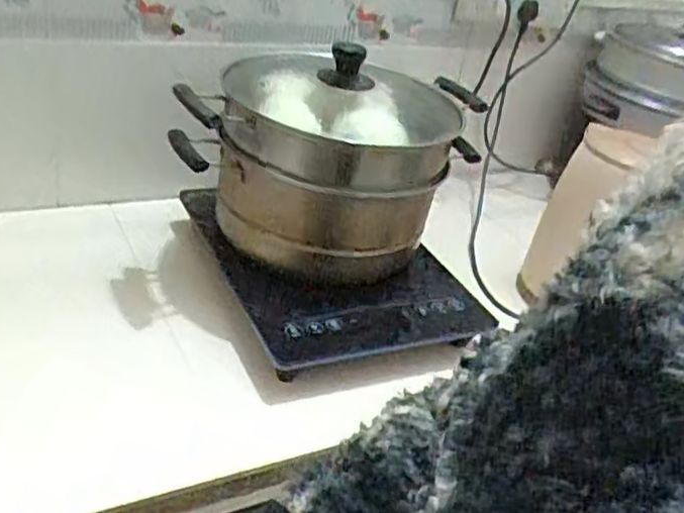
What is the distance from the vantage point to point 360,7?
104.8cm

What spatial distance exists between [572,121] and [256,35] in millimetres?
811

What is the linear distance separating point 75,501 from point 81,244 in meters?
0.33

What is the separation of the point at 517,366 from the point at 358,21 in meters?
1.00

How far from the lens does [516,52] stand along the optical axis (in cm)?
119.9

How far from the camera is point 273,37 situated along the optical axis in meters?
1.01

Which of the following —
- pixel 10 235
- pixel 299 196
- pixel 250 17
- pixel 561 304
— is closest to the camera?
pixel 561 304

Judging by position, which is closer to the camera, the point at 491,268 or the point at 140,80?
the point at 140,80

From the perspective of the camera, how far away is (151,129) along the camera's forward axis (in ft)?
3.29

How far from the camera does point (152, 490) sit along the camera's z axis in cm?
86.4

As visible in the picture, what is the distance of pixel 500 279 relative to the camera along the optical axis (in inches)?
44.48

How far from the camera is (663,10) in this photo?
1.44 m

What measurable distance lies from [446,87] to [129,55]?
0.43 m

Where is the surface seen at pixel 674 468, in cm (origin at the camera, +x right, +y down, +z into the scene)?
(6.1, 3.9, 13.2)

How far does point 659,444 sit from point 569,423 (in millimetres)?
16

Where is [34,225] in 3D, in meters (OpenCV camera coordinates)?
(-0.393, -0.039, 0.896)

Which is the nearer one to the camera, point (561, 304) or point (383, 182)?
point (561, 304)

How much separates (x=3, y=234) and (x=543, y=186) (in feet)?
3.20

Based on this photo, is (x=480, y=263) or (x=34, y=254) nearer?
(x=34, y=254)

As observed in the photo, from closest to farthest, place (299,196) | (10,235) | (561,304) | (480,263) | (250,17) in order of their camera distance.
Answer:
(561,304), (299,196), (10,235), (250,17), (480,263)

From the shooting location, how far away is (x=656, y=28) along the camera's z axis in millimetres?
1420

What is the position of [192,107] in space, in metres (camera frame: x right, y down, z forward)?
(-0.156, -0.155, 0.734)

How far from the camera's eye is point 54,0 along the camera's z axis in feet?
2.71
